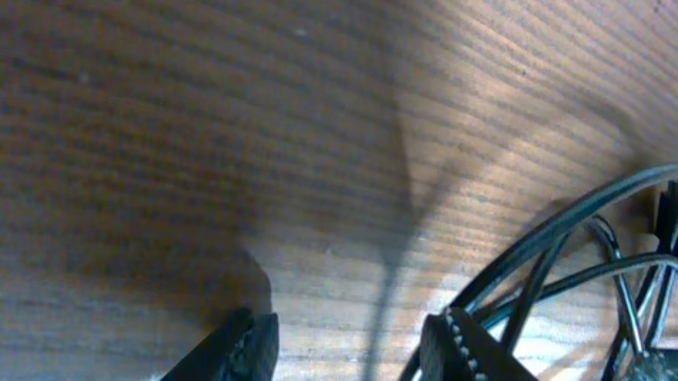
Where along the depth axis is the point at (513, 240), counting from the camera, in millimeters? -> 134
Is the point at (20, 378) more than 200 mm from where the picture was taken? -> nope
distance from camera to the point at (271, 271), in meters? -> 0.096
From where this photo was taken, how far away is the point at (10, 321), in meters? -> 0.075
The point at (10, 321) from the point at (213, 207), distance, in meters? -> 0.036
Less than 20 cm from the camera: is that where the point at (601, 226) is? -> yep
